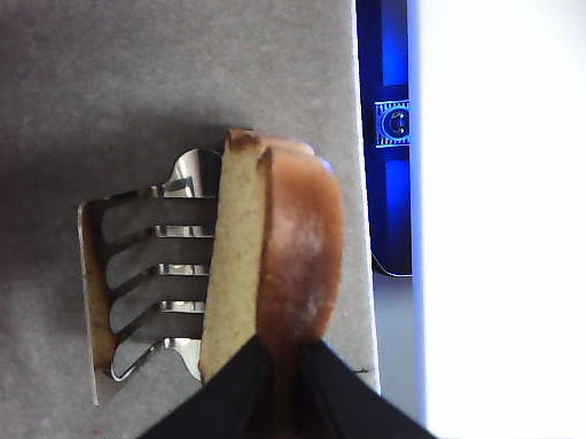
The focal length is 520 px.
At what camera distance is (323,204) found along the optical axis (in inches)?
4.46

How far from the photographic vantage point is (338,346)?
0.262m

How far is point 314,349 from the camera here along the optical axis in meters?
0.113

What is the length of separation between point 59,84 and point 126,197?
0.059m

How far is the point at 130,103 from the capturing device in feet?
0.795

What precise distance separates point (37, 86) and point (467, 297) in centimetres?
22.8

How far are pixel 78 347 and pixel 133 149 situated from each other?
0.344 feet

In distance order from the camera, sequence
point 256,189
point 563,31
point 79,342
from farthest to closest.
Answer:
1. point 79,342
2. point 563,31
3. point 256,189

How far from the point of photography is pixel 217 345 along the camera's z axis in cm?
18.3

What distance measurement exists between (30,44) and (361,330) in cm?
20.6

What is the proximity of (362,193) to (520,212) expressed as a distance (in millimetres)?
76

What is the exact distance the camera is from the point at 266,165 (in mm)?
118

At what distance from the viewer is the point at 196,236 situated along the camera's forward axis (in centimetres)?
25.2

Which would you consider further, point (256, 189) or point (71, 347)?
point (71, 347)

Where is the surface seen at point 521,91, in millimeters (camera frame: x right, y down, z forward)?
(104, -59, 244)

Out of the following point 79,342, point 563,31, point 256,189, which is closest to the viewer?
point 256,189

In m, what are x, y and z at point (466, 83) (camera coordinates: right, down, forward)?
(0.079, -0.062, 0.243)

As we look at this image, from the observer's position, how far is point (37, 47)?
23.8cm

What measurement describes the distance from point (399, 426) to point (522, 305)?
0.204 meters

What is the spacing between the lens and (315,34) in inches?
9.38

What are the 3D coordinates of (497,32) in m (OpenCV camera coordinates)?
(0.091, -0.084, 0.239)

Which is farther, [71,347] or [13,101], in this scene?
[71,347]
